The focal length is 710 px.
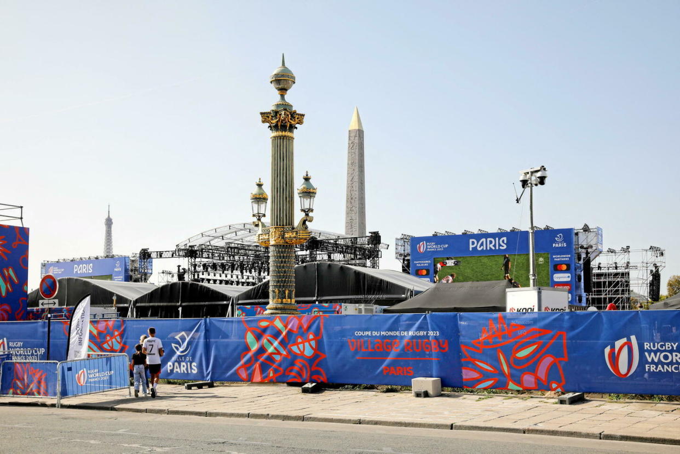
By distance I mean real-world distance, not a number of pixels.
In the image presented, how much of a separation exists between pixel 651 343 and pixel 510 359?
3.21 meters

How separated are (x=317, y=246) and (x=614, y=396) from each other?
46777 mm

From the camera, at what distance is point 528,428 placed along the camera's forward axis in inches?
484

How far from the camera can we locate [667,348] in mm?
15219

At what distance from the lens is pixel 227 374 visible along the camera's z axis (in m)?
21.0

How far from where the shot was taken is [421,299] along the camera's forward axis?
84.1 ft

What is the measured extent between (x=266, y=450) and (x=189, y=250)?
2245 inches

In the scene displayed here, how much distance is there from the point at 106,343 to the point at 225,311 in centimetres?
2151

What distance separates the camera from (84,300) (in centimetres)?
1948

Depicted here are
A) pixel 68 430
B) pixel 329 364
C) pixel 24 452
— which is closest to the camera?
pixel 24 452

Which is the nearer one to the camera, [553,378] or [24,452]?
[24,452]

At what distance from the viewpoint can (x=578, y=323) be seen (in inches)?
643

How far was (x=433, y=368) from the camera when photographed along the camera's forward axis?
17.9 m

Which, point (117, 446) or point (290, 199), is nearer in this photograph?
point (117, 446)

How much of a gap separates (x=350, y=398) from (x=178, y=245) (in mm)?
52884

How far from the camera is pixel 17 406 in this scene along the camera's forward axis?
1820cm

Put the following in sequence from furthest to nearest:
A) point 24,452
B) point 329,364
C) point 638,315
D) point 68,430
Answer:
point 329,364 → point 638,315 → point 68,430 → point 24,452

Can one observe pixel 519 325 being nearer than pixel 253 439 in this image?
No

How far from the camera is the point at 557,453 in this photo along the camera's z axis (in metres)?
10.1

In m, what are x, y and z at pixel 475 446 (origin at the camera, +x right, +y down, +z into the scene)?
(2.05, 3.31, 10.77)

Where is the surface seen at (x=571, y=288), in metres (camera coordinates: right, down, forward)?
(17.53, 4.66, 53.84)

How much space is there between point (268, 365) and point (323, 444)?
949cm

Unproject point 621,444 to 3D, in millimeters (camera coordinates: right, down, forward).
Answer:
(4369, 3382, 11070)
